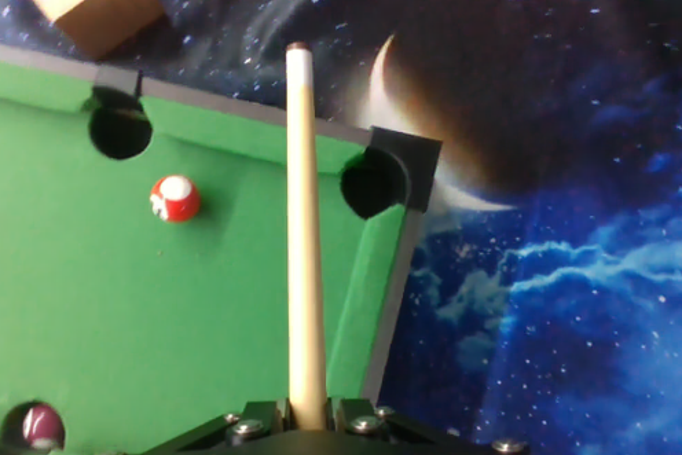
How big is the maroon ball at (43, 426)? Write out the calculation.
True size ≈ 2.4 cm
Edge pixels: (43, 404), (43, 450)
Size in the image = 450 − 404 = 46 px
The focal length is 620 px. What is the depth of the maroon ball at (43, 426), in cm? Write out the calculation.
Distance = focal length × true size / size in the image = 620 × 2.4 / 46 = 32.3 cm
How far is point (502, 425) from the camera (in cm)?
37.6
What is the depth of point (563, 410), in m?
0.377
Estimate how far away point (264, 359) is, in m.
0.330
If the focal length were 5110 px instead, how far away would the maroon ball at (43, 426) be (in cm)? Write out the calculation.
Distance = focal length × true size / size in the image = 5110 × 2.4 / 46 = 266.6 cm
